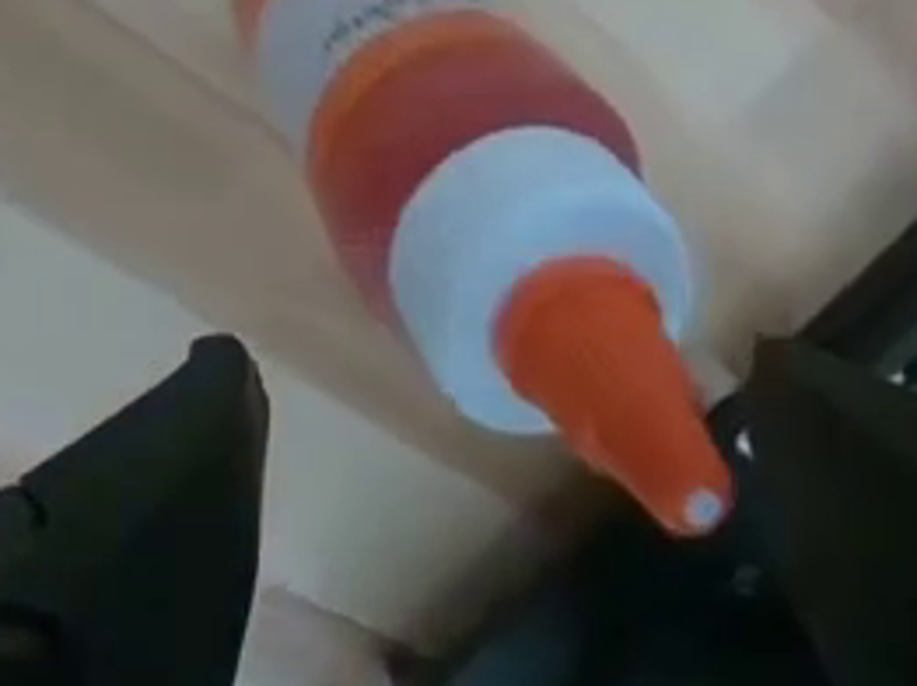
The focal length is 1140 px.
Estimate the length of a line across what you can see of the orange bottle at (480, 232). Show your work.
Real span ≈ 3.3 cm
Opposite edges: (382, 316), (616, 117)
Apparent span = sqrt((616 - 382)^2 + (316 - 117)^2) = 307 px
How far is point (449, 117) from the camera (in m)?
0.115
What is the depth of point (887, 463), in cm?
8.0
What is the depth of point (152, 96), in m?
0.187
